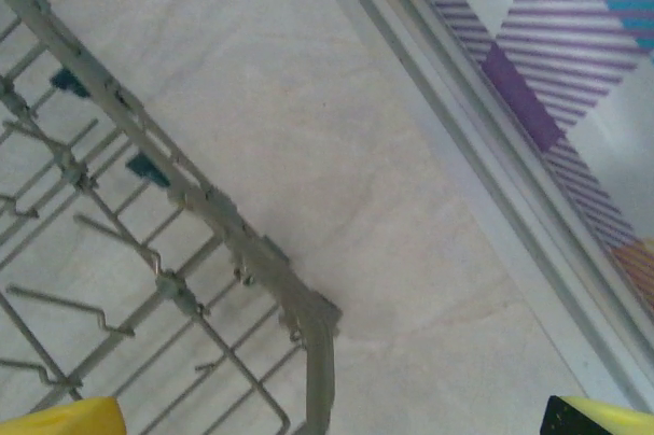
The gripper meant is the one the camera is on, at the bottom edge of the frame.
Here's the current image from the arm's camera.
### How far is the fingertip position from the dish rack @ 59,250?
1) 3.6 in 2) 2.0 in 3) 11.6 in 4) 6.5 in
3

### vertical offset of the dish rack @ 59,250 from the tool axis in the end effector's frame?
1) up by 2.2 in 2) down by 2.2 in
2

